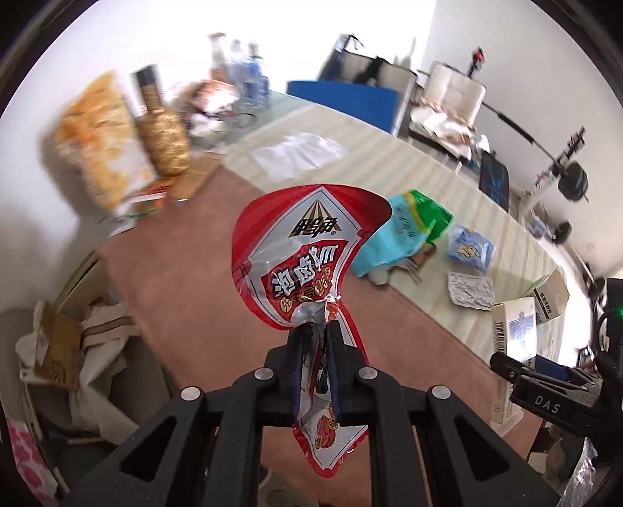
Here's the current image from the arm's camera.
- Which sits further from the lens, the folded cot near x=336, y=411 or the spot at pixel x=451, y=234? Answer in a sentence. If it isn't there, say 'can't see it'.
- can't see it
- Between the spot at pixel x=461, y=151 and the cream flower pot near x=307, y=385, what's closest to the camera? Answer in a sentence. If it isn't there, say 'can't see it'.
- can't see it
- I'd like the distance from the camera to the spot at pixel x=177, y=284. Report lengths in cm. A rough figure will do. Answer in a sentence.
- The spot at pixel x=177, y=284 sits about 34cm away.
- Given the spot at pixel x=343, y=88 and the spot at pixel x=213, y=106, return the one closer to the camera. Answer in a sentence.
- The spot at pixel x=213, y=106 sits closer.
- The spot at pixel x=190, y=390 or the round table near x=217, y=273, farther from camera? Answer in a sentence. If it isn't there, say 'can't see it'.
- The round table near x=217, y=273 is the farther one.
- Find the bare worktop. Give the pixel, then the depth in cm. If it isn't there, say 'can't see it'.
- can't see it
